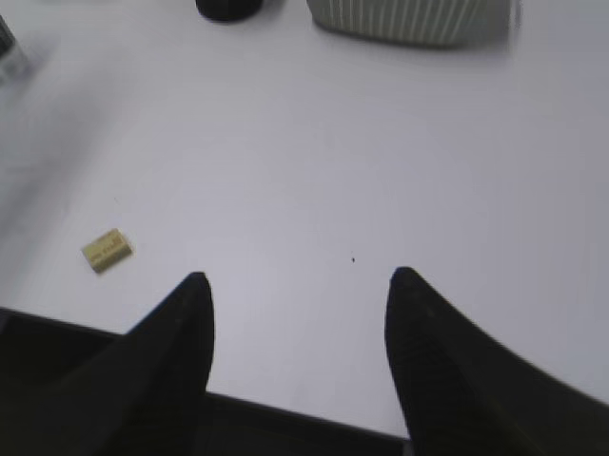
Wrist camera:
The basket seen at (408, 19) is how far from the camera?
Estimated at 439 mm.
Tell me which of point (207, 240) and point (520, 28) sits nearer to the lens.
Point (207, 240) is in front.
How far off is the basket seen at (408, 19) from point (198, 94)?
Around 211 mm.
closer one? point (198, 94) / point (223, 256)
Point (223, 256) is closest.
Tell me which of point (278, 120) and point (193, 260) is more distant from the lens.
Point (278, 120) is deeper.
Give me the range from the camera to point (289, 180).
396 mm from the camera.
